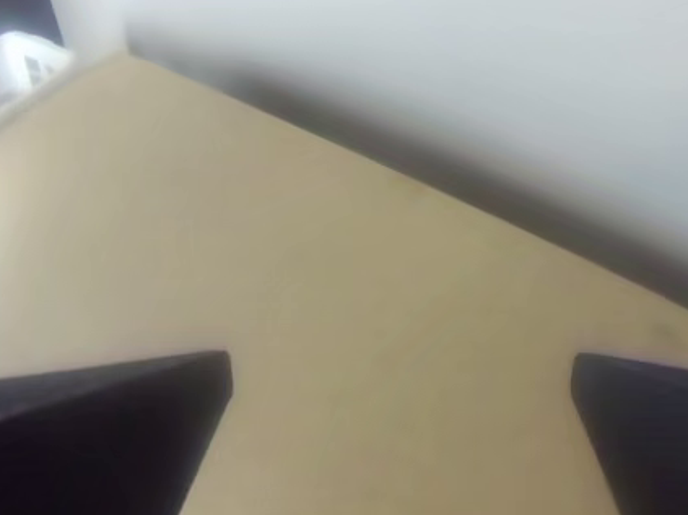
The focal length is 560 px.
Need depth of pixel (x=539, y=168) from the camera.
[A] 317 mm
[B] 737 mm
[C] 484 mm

B

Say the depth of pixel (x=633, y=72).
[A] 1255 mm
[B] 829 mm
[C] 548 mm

C

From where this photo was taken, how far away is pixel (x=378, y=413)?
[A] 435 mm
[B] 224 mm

A

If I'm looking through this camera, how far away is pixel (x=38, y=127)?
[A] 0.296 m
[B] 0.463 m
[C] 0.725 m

C

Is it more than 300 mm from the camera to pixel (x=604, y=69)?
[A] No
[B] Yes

B

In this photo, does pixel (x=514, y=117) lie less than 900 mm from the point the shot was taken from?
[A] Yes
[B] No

A

